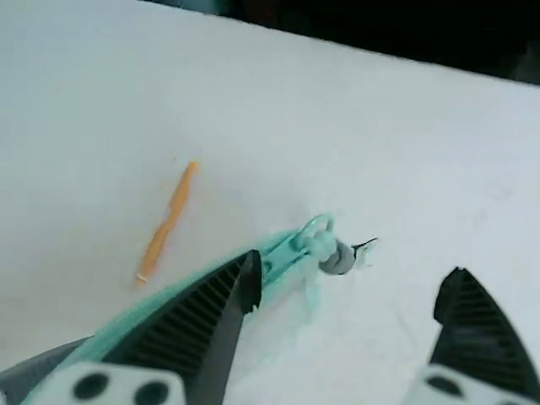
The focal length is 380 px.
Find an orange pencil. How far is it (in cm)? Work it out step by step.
Location: (179, 198)
Endpoints: (137, 288), (194, 163)
Apparent size = √((194 − 137)² + (288 − 163)²) = 137 px
Real size ≈ 12.7 cm
Distance = focal length × real size ÷ apparent size = 380 × 12.7 ÷ 137 = 35.2 cm
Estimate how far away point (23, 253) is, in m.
0.36
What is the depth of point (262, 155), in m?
0.37
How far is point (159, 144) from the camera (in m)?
0.38
